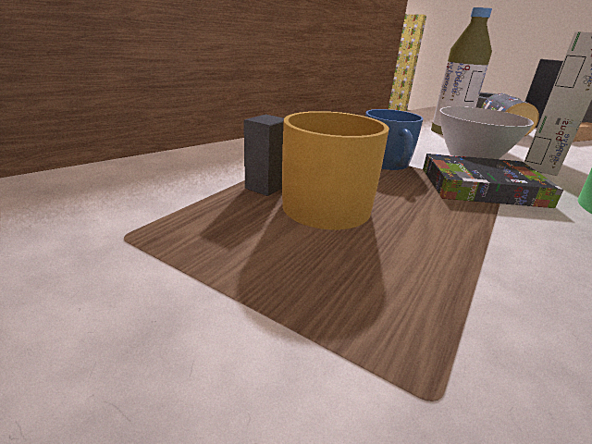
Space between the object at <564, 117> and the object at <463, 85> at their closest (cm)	12.1
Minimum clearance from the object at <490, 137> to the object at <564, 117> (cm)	0.7
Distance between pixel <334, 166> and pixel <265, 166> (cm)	9.6
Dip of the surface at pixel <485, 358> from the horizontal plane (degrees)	0
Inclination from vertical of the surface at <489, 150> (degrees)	29
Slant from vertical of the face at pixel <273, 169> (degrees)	0
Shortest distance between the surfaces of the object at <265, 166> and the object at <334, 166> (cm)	1.4
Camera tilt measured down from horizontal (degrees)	29
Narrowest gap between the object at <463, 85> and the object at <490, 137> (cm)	7.3
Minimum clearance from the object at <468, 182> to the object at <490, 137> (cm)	2.2
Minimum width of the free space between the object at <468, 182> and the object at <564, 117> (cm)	5.5
